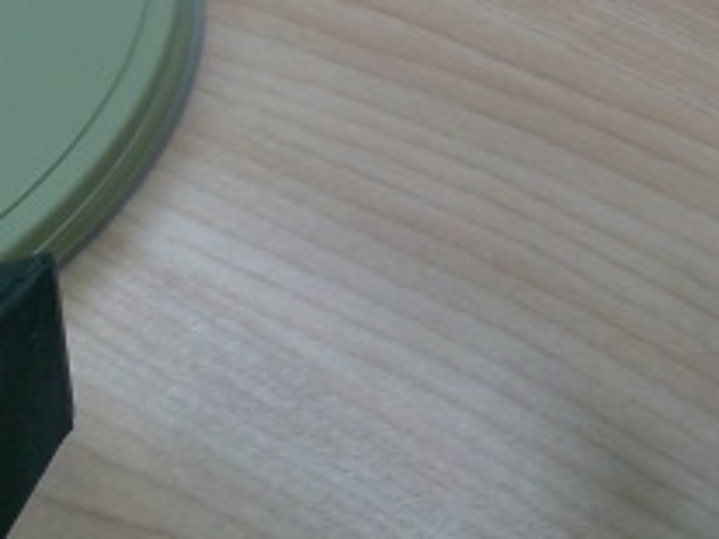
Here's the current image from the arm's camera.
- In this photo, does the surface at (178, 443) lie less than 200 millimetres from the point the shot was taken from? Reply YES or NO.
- YES.
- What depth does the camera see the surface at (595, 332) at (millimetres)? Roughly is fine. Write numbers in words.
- One hundred thirty millimetres.
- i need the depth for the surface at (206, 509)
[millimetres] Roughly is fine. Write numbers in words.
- One hundred twelve millimetres.
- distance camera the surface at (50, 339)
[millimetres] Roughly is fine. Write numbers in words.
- Eighty-three millimetres.
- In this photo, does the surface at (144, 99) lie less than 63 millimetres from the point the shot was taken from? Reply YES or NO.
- NO.
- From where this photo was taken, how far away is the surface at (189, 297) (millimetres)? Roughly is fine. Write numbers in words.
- One hundred twenty-seven millimetres.
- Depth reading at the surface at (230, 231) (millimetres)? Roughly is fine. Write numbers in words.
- One hundred thirty-three millimetres.
